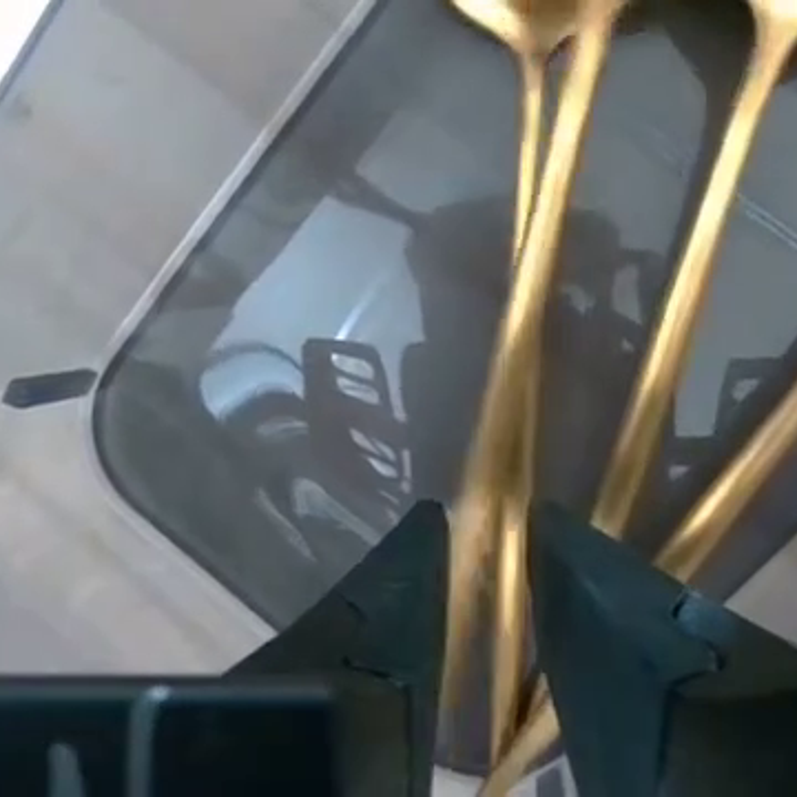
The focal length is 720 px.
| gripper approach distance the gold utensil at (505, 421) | 2.2 cm. |
